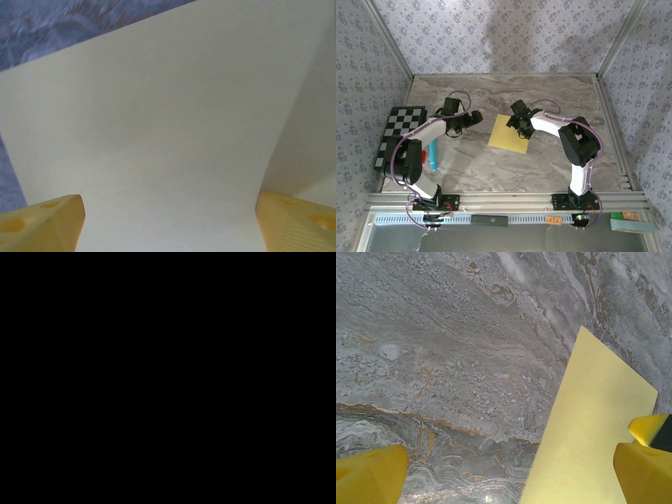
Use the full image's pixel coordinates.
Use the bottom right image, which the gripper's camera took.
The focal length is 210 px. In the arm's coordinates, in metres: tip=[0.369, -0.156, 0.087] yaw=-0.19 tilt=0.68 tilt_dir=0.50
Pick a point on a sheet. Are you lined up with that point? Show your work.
Sheet: at (593, 435)
Spot straight below the gripper: (459, 423)
Error right in the picture ≈ 0.158 m
Error up in the picture ≈ -0.038 m
Picture right, in the arm's axes = (cos(yaw), sin(yaw)) = (cos(-0.19), sin(-0.19)) = (0.982, -0.189)
Picture up, in the arm's axes = (-sin(yaw), cos(yaw)) = (0.189, 0.982)
Move = error right × picture right + error up × picture up = 0.158 × (0.982, -0.189) + (-0.038) × (0.189, 0.982) = (0.148, -0.067) m
Target = tip + move = (0.369, -0.156) + (0.148, -0.067) = (0.517, -0.223) m
Distance to move = √(0.148² + (-0.067)²) = 0.162 m
Lined up (within 0.02 m)? 0.162 ≥ 0.02, so no
